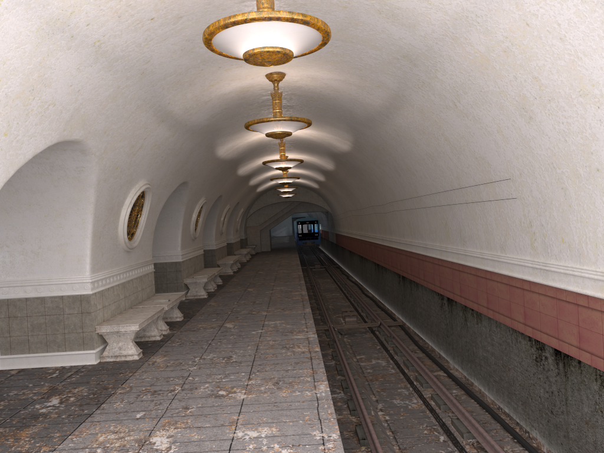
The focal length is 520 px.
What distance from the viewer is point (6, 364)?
23.7 ft

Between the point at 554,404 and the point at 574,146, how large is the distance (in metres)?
3.08

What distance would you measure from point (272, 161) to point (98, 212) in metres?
5.50

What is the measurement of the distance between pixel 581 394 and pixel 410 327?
7.84 metres

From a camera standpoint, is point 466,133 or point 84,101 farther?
point 466,133

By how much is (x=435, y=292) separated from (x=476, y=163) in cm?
445

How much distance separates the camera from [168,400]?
5.54m

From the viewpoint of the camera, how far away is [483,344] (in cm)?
809

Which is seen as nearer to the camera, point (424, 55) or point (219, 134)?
point (424, 55)

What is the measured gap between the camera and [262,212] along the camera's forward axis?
3271cm

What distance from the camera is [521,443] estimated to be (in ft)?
20.5

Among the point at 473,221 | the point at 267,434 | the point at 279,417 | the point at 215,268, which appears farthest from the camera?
the point at 215,268

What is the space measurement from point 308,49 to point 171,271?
9970 millimetres

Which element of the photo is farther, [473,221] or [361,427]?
[473,221]

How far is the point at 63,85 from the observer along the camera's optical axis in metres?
4.80

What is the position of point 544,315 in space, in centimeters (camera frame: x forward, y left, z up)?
(585, -271, -100)

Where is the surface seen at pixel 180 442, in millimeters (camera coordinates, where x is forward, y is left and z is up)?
(4429, 1031, -1830)

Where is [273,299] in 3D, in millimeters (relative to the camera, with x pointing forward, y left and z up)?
(12432, 666, -1731)

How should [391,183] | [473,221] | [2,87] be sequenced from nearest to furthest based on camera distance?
[2,87] < [473,221] < [391,183]

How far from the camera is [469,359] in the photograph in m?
8.79

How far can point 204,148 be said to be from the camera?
10984 millimetres

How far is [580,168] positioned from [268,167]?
1578 centimetres

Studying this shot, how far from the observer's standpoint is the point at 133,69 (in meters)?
5.59
